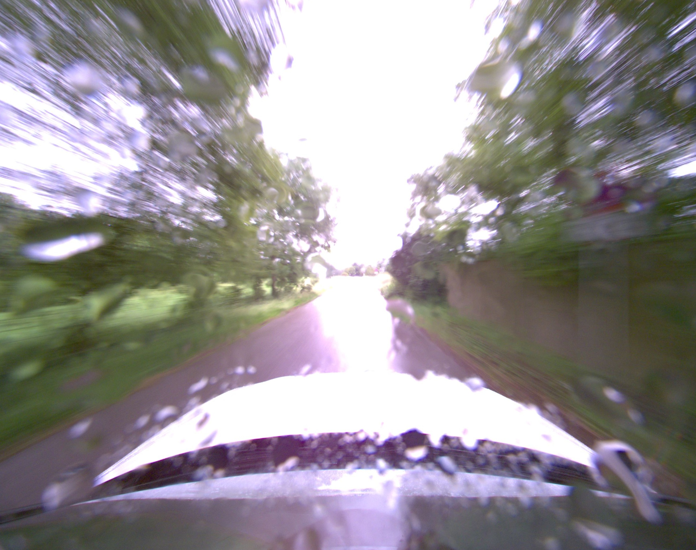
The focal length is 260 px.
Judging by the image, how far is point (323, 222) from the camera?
18.6m

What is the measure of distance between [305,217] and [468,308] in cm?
1055

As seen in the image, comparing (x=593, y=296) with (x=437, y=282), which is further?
(x=437, y=282)

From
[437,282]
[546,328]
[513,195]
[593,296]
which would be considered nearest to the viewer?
[593,296]

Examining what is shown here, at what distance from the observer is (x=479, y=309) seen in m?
8.09

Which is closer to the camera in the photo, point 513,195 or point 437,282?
point 513,195

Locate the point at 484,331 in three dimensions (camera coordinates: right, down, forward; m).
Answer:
(3.38, 1.47, 6.67)

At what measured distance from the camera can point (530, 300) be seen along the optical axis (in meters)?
5.70

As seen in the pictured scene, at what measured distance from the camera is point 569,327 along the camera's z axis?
4627 millimetres

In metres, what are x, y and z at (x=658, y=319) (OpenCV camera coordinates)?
(3.78, 0.57, 3.22)

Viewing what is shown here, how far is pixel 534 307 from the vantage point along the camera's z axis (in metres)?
5.58

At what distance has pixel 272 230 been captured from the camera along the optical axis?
14.5 m

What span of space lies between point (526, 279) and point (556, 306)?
0.97m

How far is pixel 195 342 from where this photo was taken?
5.64 meters

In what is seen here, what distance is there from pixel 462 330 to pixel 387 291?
421 inches

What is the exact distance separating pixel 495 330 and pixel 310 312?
7213 mm

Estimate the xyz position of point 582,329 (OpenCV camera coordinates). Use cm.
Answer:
(383, 92, 433)

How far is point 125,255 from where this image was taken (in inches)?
276

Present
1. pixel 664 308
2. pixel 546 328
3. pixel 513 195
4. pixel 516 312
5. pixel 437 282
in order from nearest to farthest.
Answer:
pixel 664 308 < pixel 546 328 < pixel 516 312 < pixel 513 195 < pixel 437 282

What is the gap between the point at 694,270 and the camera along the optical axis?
2.58m

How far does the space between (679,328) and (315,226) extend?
55.8 feet

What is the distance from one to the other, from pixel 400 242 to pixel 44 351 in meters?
12.1

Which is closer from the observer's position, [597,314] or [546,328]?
[597,314]
